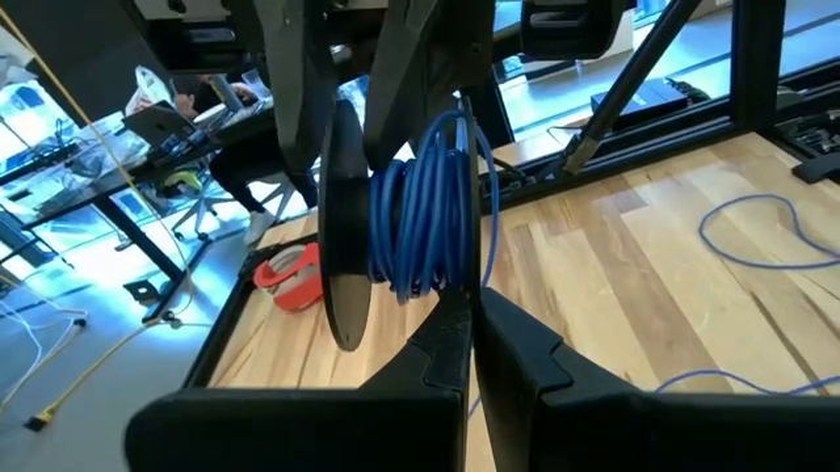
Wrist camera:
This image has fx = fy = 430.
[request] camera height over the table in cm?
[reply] roughly 33 centimetres
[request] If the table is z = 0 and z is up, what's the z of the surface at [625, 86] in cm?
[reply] roughly 10 centimetres
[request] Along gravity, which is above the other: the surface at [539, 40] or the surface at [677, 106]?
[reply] the surface at [539, 40]
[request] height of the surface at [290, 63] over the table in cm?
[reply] roughly 32 centimetres
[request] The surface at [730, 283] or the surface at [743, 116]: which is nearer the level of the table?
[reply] the surface at [730, 283]
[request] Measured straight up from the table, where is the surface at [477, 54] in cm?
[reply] roughly 29 centimetres
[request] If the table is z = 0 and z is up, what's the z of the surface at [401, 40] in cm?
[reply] roughly 31 centimetres
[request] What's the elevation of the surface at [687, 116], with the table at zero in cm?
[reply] roughly 2 centimetres
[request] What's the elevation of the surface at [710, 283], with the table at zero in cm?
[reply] roughly 0 centimetres
